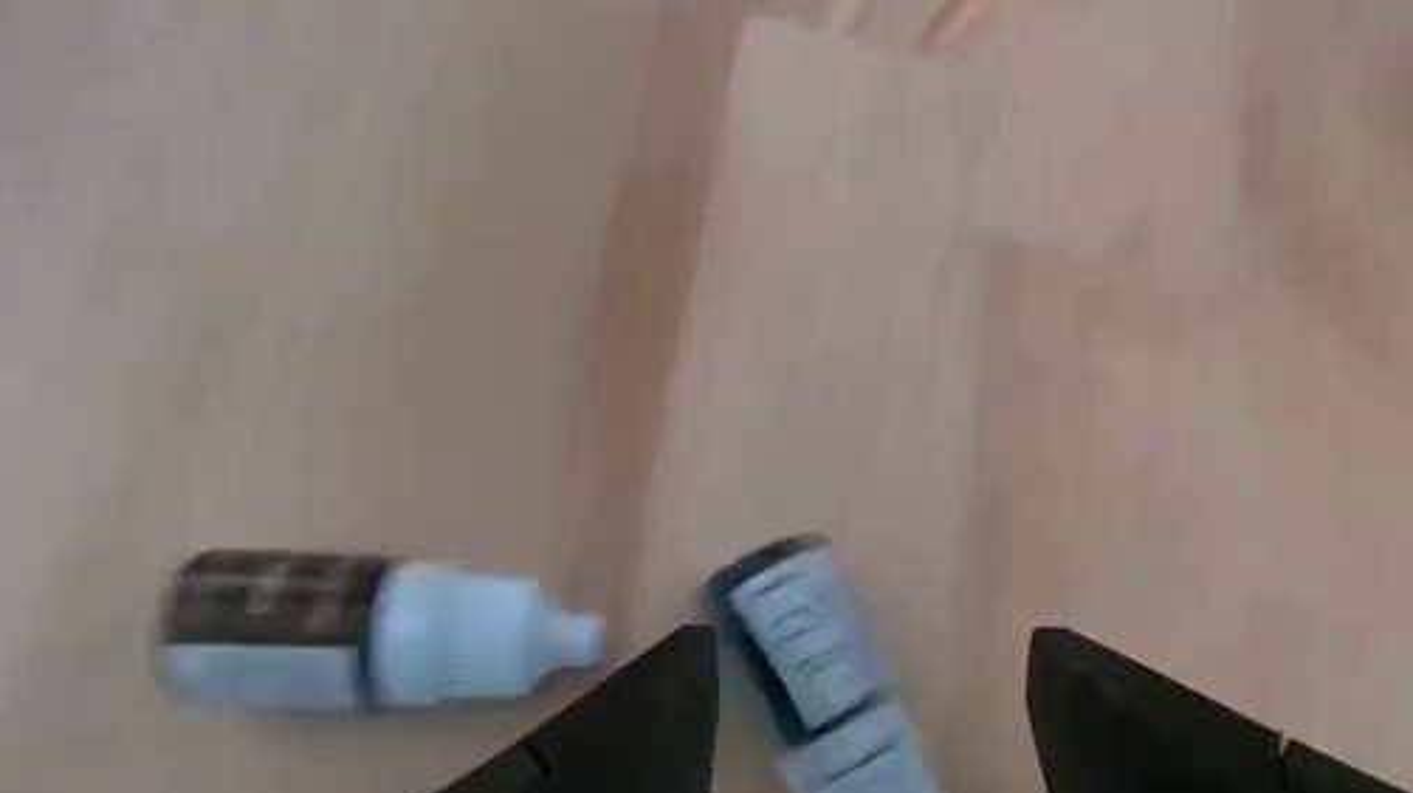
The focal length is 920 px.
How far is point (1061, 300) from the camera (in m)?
0.156
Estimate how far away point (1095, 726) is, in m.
0.086
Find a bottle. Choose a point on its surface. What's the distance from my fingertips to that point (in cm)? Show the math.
Where the fingertips would meet: pixel (879, 675), depth ≈ 11.0 cm
Bottle: pixel (308, 633), depth ≈ 10.9 cm
Ahead = object depth - fingertip depth = 10.9 - 11.0 = -0.1 cm
Right of the fingertips ≈ -6.8 cm
Down from the fingertips ≈ -0.5 cm
Distance = √(ahead² + right² + down²) = √((-0.1)² + (-6.8)² + (-0.5)²) = 6.8 cm
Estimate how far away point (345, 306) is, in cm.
13.6
